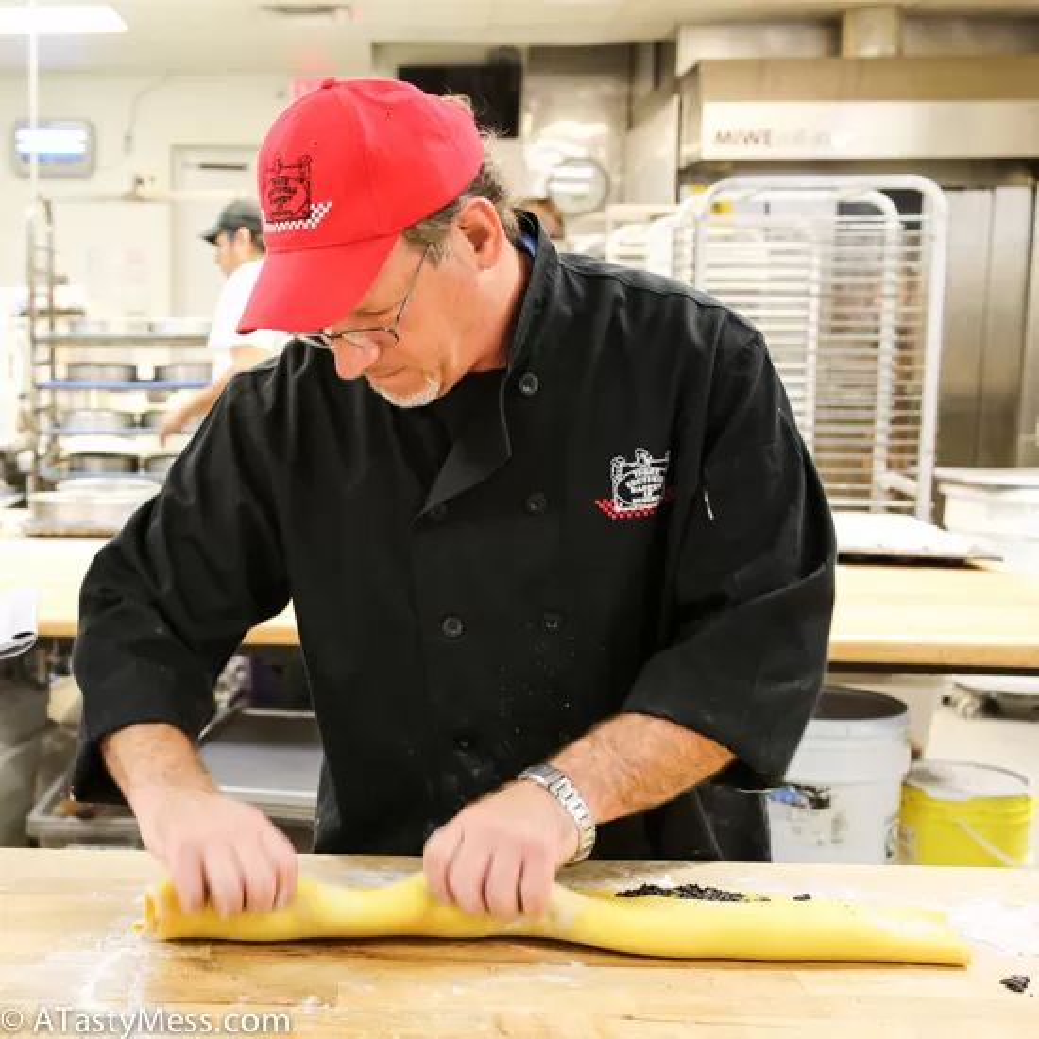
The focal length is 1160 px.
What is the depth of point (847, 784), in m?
2.37
